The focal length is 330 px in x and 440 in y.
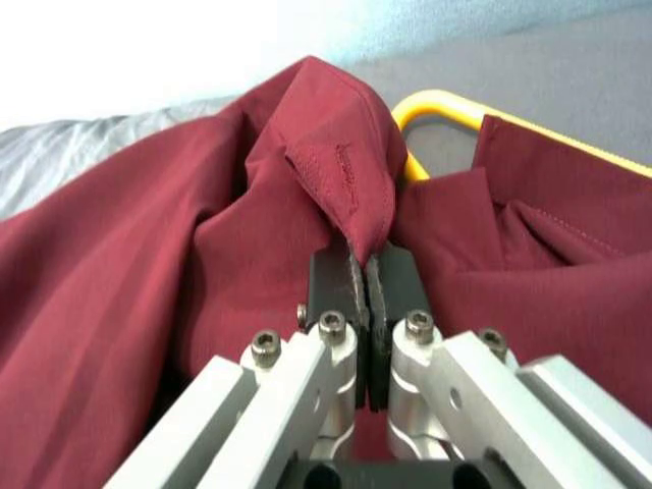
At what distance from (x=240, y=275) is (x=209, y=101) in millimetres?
364

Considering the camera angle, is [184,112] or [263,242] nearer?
[263,242]

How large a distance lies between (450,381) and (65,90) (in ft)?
2.228

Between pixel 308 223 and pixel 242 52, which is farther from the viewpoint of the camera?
pixel 242 52

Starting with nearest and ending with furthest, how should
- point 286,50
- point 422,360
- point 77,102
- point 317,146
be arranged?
point 422,360 < point 317,146 < point 286,50 < point 77,102

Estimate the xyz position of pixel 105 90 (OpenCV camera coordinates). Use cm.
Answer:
(-34.2, -18.4, 51.4)

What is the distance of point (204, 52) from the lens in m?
0.416

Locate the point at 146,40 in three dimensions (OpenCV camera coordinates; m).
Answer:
(-0.234, -0.204, 0.434)

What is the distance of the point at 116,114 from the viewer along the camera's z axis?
537 millimetres

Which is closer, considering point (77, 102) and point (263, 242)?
point (263, 242)

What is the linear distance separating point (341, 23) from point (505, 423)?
34.2cm

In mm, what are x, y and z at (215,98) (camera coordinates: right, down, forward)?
(-149, -153, 455)

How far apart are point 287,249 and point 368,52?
267 millimetres

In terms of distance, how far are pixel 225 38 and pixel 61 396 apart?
349 mm

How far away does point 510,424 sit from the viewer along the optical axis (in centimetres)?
6.1

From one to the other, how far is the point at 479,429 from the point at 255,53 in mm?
398

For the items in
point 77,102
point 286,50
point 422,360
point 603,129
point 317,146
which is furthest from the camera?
point 77,102

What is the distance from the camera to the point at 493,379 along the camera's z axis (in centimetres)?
7.0

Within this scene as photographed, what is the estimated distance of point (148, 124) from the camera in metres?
0.457

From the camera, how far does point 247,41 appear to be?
15.26 inches

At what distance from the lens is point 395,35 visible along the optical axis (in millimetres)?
332

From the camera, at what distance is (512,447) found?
0.061 m

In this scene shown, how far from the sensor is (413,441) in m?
0.095
